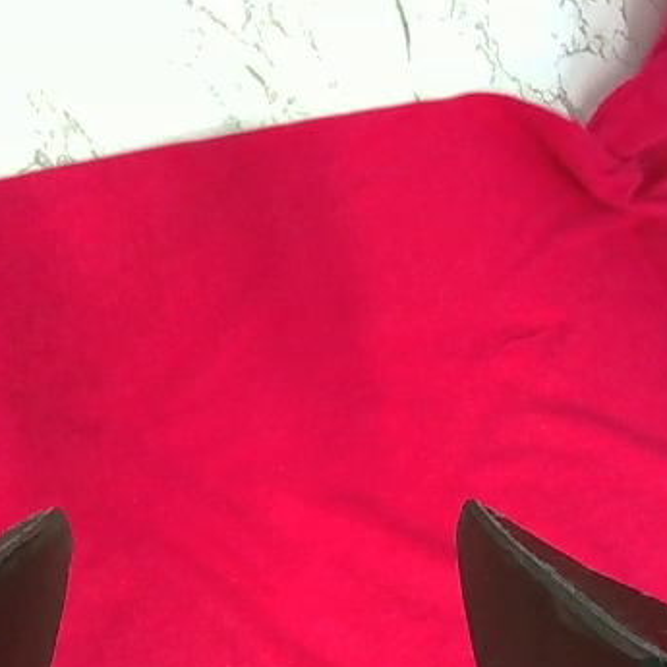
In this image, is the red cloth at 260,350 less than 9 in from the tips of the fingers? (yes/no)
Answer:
Yes.
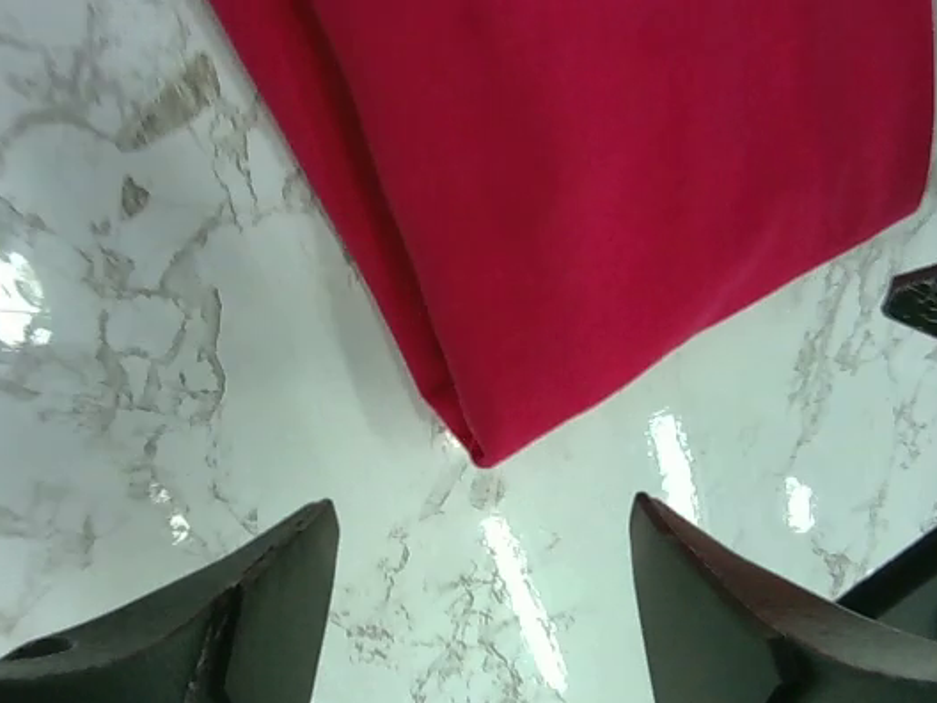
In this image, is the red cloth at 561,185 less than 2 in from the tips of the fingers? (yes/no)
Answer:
No.
